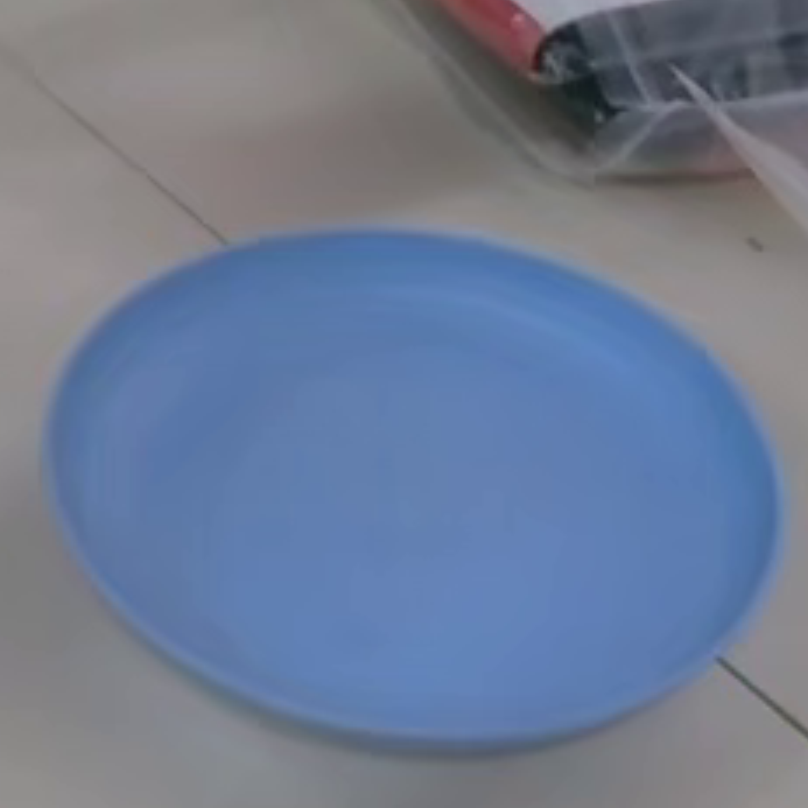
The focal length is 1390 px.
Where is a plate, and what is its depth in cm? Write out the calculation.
Pixel: (410, 487)
Opposite edges: (52, 408), (773, 568)
Apparent span = √((773 - 52)² + (568 - 408)²) = 739 px
Actual span ≈ 19.0 cm
Distance = focal length × actual span / apparent span = 1390 × 19.0 / 739 = 35.7 cm
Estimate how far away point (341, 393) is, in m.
0.403
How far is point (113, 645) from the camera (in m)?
0.333
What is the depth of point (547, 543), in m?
0.365
